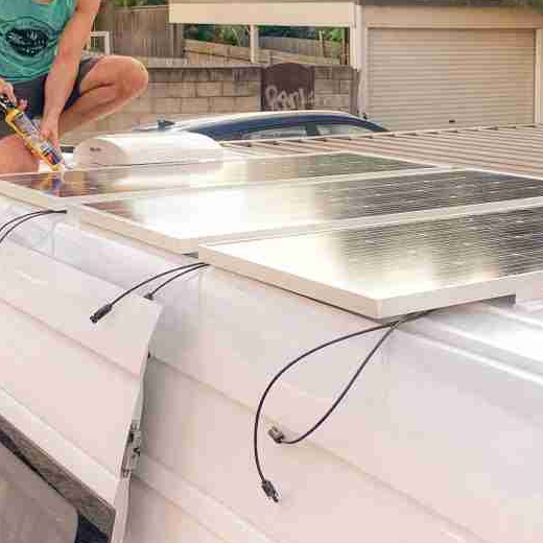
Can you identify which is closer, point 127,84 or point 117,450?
point 117,450

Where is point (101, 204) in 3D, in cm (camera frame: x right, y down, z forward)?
(-32, -13, 253)

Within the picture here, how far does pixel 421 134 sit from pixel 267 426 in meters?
3.44

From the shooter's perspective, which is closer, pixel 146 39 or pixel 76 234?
pixel 76 234

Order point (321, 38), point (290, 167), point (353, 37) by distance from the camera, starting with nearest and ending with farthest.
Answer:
point (290, 167) < point (353, 37) < point (321, 38)

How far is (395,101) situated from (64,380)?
17850 millimetres

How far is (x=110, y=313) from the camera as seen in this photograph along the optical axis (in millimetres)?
1962

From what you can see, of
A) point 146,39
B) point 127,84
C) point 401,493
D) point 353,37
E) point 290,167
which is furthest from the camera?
point 146,39

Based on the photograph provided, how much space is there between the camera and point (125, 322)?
6.26 ft

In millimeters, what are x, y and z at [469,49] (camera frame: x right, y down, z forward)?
(3168, -3555, 20933)

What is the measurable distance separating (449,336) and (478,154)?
2.57 m

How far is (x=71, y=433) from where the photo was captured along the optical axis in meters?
2.04

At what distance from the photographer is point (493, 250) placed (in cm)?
195

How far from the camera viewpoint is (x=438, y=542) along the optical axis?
1.36 m

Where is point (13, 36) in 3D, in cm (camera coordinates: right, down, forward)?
(-94, -86, 489)

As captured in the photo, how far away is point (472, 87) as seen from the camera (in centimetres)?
2101

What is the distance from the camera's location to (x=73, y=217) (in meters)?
2.51

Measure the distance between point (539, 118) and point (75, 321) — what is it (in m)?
20.9

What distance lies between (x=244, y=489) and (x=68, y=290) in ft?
1.89

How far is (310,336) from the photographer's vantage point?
1650 millimetres

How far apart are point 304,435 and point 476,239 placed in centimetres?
63

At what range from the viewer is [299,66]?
16839 mm

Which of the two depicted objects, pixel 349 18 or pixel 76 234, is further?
pixel 349 18
